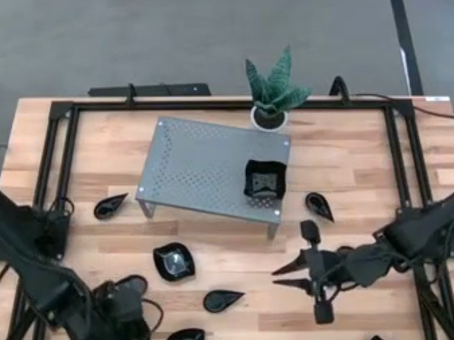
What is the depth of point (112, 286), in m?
0.857
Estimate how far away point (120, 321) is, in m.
0.776
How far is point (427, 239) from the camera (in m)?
0.720
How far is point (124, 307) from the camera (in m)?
0.783
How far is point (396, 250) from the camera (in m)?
0.742
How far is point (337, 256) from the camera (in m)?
0.769
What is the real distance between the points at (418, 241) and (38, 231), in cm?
75.0
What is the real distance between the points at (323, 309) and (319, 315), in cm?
1.2
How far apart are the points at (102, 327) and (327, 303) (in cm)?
38.4
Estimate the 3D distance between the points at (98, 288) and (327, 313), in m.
0.450
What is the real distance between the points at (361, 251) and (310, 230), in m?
0.130
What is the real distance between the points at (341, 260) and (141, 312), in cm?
37.8
